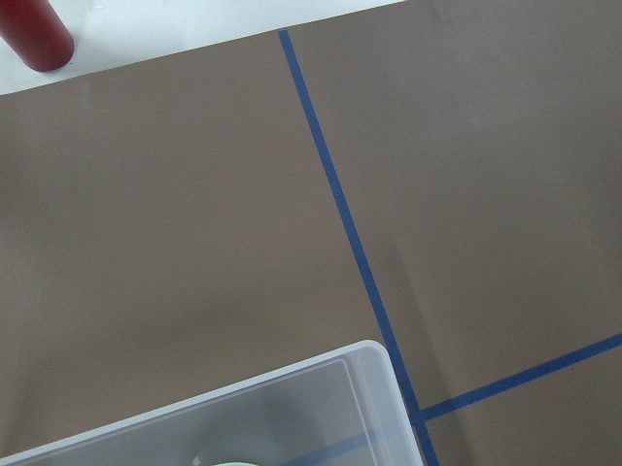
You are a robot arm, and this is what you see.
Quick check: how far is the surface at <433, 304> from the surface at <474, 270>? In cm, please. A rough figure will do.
5 centimeters

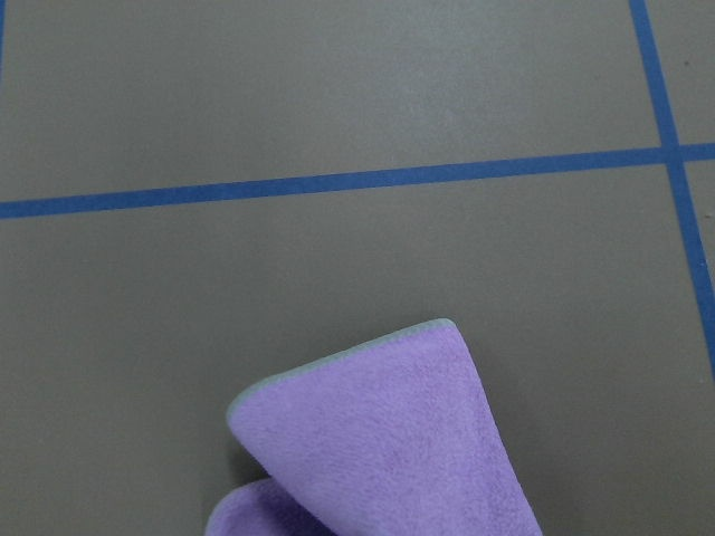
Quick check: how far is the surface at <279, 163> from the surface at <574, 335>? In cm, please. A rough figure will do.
19 centimeters

